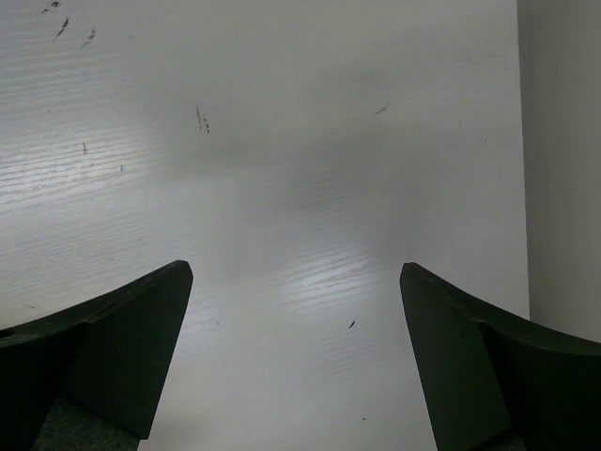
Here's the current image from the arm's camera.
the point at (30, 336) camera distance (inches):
2.9
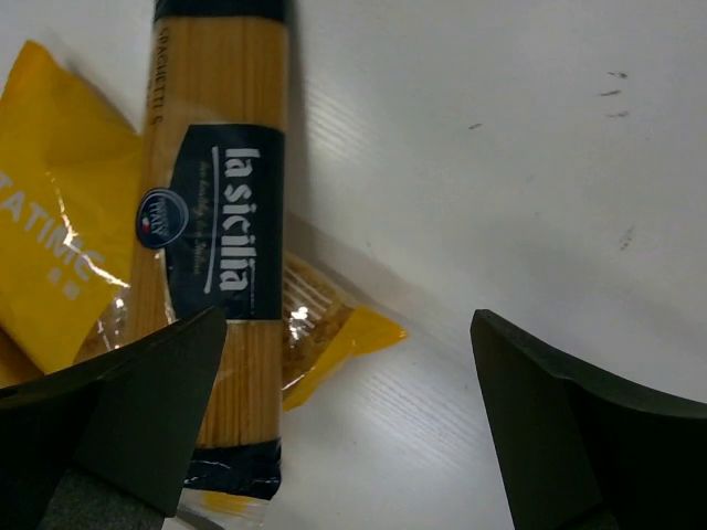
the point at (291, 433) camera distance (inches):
12.1
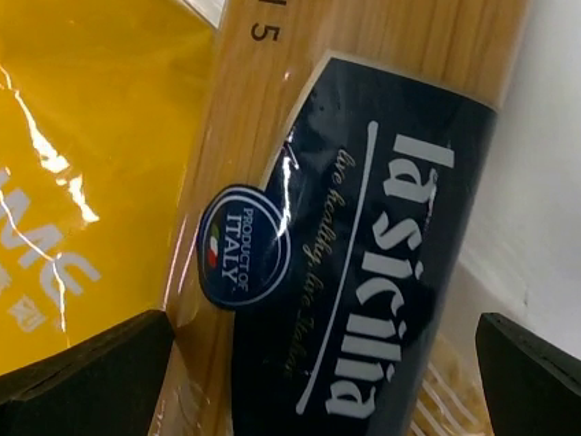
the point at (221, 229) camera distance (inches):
5.5
